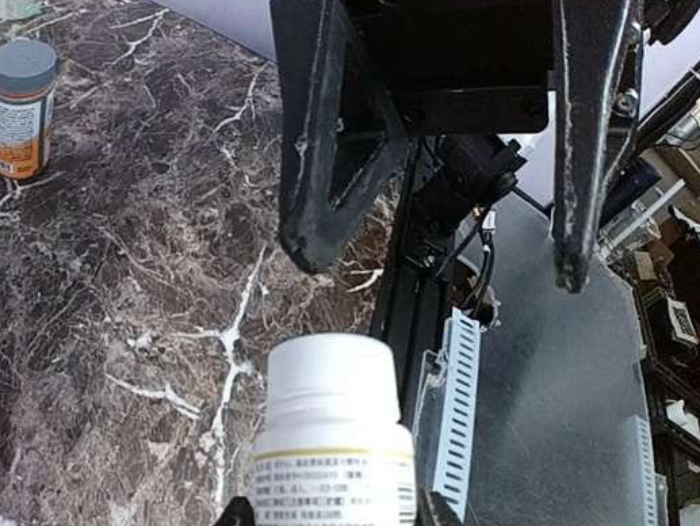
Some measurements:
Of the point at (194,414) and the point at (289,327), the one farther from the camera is the point at (289,327).
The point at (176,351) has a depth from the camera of 12 inches.
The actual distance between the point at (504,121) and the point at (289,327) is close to 11 inches.
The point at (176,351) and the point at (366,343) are 10 inches apart.
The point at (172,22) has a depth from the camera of 22 inches.
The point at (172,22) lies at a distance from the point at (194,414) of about 21 inches.
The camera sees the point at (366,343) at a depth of 4 inches.
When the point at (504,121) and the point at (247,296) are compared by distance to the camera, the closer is the point at (504,121).
